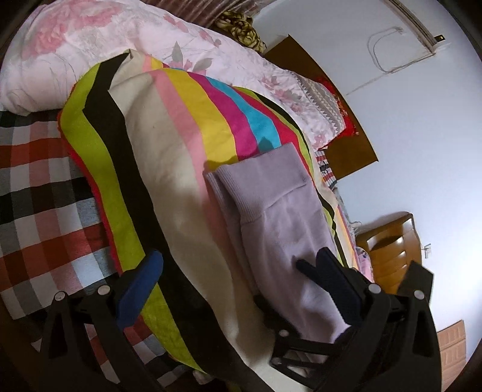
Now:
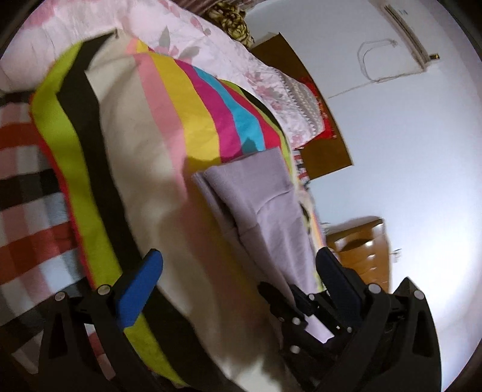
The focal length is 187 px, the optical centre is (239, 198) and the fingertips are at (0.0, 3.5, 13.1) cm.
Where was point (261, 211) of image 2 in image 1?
[278, 204]
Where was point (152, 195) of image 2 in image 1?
[175, 194]
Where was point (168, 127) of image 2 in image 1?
[186, 133]
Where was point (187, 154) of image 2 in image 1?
[205, 156]
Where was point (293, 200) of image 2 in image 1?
[311, 193]
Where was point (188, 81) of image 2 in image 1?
[202, 91]
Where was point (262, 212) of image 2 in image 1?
[279, 205]
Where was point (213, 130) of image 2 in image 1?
[229, 133]
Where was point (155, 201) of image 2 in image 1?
[179, 199]
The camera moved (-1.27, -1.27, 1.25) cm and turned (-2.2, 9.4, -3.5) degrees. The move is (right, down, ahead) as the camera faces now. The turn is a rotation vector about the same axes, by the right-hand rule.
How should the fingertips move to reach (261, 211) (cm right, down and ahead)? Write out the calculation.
Match in image 1: (278, 204)
Lens distortion: too large to triangulate
Estimated depth ≈ 21.0 cm
Right of the camera = (x − centre x) × depth ÷ focal length = (261 − 239) × 21.0 ÷ 187 = 2.5 cm
Down from the camera = (y − centre y) × depth ÷ focal length = (211 − 198) × 21.0 ÷ 187 = 1.5 cm
Offset = (right, down, depth) − fingertips = (2.5, 1.5, 21.0) − (0.0, 3.5, 13.1) = (2.5, -2.0, 7.9) cm
Would closing now pinch that exact spot? no
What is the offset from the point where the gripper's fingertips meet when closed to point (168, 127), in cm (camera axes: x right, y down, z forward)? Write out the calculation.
Match in image 1: (186, 133)
Lens distortion: too large to triangulate
Estimated depth ≈ 15.3 cm
Right of the camera ≈ -6.6 cm
Down from the camera ≈ -6.5 cm
Offset = (right, down, depth) − fingertips = (-6.6, -6.5, 15.3) − (0.0, 3.5, 13.1) = (-6.6, -10.0, 2.2) cm
Would closing now pinch that exact spot? no
